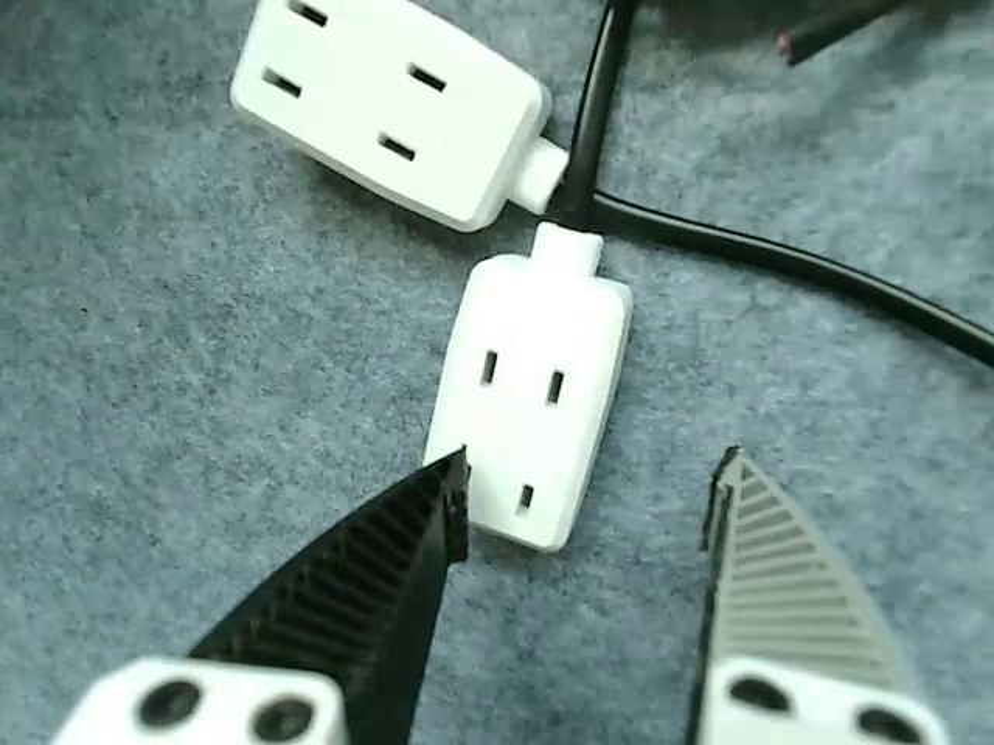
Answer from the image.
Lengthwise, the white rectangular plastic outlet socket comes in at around 0.06 m.
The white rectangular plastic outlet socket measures 0.03 m across.
